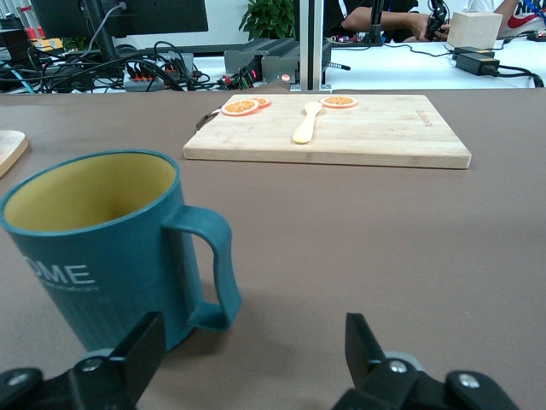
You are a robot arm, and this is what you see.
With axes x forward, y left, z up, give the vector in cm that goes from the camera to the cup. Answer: (13.6, 7.1, -1.5)
